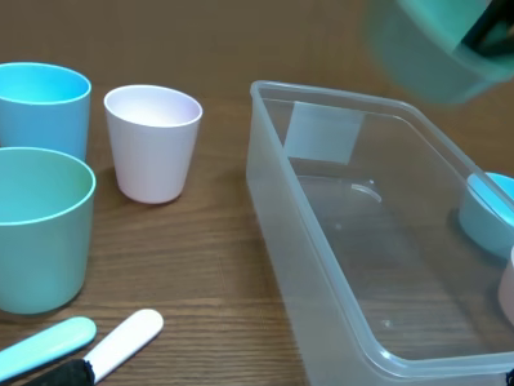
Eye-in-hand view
If this image were split down the middle into two tiles, which tile would lack the white cup at [152, 114], right or left?
right
If the white cup at [152, 114] were pushed to the left in the image, would it end up nearer the photo's centre?
no
